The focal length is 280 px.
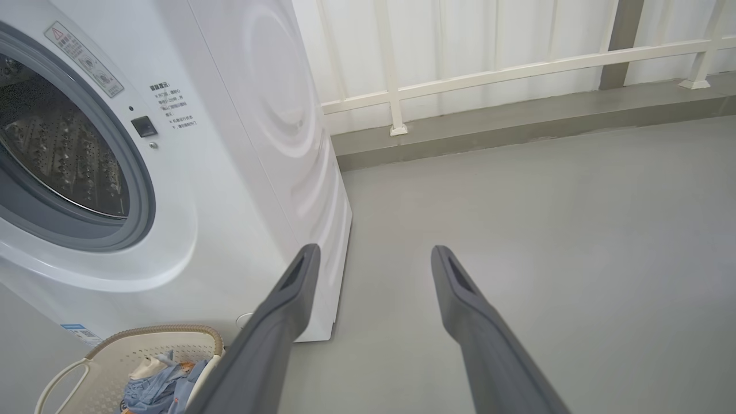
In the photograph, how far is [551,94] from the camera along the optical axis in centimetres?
107.5

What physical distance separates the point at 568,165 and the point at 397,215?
0.519m

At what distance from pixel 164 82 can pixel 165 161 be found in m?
0.104

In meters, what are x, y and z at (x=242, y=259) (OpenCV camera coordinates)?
(-0.172, 0.077, 0.396)

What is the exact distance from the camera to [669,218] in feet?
1.887

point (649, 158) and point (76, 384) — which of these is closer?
point (76, 384)

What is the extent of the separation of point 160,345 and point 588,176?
1.053m

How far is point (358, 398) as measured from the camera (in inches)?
17.52

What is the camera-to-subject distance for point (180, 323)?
0.505 meters

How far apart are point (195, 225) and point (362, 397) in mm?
360

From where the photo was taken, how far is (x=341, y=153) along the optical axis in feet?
3.485

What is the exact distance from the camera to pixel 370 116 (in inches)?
44.63

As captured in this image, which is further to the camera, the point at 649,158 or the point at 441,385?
the point at 649,158

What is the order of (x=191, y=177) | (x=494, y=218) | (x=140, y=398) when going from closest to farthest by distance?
1. (x=191, y=177)
2. (x=140, y=398)
3. (x=494, y=218)

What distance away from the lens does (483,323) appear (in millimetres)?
70

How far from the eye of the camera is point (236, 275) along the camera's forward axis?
0.418 metres

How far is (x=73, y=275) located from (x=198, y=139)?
1.330ft

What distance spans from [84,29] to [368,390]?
1.851ft

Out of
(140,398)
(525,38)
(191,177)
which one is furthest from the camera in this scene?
(525,38)

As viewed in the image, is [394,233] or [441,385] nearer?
[441,385]

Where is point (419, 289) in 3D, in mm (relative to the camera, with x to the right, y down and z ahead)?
(111, 178, 590)

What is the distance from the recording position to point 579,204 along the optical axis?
0.675 m

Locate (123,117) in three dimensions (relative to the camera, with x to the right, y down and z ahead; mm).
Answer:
(-264, -94, 304)
